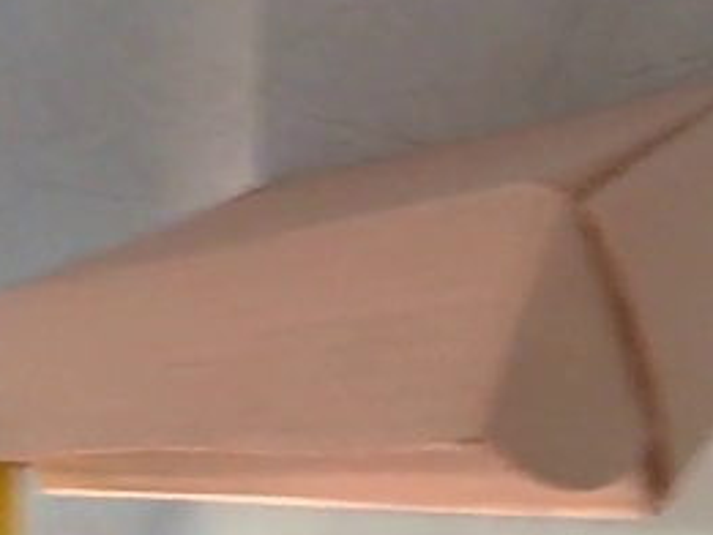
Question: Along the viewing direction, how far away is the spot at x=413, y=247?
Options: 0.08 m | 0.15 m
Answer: 0.15 m

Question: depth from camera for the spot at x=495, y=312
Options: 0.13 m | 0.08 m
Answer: 0.13 m

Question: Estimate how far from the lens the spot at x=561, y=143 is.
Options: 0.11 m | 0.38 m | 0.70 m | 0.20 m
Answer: 0.20 m

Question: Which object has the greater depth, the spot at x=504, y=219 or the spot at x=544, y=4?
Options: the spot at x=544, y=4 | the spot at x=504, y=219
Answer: the spot at x=544, y=4

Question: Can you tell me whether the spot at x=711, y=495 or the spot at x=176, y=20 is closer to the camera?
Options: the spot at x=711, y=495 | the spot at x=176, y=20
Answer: the spot at x=711, y=495

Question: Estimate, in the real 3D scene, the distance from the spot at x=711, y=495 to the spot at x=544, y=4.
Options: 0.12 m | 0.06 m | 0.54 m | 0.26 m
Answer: 0.12 m

